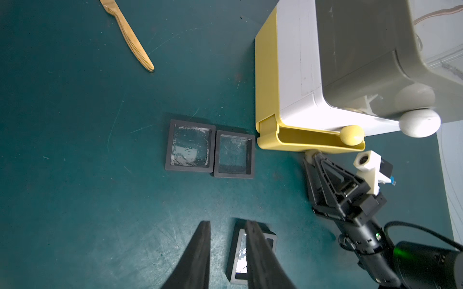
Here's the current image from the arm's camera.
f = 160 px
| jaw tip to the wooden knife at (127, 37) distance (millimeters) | 290 |
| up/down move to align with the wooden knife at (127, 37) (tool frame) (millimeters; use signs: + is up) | 108 |
